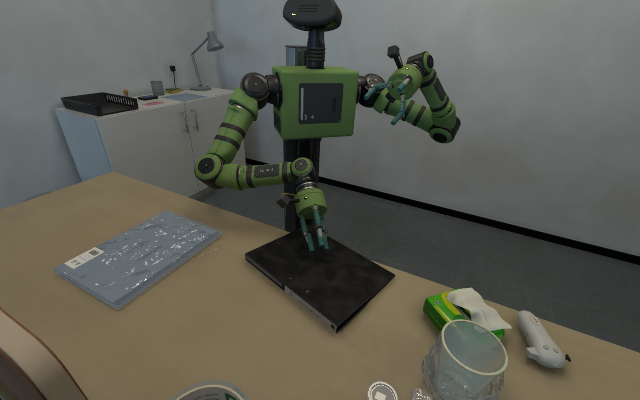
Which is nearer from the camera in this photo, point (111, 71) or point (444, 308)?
point (444, 308)

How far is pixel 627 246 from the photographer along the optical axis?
2.00 metres

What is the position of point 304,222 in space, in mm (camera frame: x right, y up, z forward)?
(-41, -60, 788)

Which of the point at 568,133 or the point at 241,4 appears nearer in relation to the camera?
the point at 568,133

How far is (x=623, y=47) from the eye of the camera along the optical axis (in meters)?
1.62

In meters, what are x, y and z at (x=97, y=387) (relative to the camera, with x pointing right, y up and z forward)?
(-0.367, -0.309, 0.489)

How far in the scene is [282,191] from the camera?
106.52 inches

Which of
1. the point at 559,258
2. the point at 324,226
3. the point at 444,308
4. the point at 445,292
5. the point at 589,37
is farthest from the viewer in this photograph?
the point at 559,258

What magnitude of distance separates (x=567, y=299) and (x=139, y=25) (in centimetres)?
329.6

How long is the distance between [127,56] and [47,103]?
0.61 m

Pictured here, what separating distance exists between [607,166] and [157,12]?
327.0 cm

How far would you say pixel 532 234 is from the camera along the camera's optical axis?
7.303 feet

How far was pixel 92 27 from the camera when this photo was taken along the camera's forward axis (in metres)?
1.88

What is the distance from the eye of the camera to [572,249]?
2.12 meters

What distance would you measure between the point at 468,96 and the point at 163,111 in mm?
2081

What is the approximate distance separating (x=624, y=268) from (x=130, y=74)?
12.027 ft

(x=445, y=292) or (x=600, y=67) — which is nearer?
(x=445, y=292)

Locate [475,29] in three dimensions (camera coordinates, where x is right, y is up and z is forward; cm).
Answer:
(98.5, 108.1, 187.9)

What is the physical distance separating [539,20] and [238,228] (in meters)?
2.08

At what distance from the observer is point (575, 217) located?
81.27 inches

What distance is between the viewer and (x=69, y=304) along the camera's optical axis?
63.0 centimetres

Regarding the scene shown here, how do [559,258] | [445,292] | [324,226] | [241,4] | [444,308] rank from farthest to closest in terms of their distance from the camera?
1. [241,4]
2. [559,258]
3. [324,226]
4. [445,292]
5. [444,308]

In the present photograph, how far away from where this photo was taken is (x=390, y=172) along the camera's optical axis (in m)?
2.54
